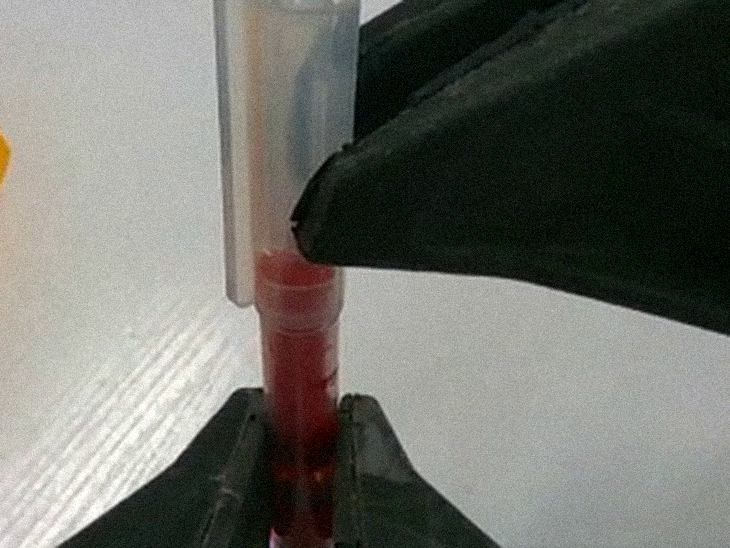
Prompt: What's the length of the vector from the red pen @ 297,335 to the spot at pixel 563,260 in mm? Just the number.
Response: 34

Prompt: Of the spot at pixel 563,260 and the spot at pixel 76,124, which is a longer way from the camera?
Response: spot at pixel 76,124

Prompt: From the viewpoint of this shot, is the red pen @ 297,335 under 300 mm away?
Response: Yes

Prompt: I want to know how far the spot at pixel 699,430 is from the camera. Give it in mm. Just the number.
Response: 483

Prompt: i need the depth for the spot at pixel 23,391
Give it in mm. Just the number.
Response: 349

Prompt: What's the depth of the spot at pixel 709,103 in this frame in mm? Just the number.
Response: 102

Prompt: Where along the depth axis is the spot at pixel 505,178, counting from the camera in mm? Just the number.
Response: 103

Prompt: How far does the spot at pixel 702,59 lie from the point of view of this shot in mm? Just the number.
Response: 97

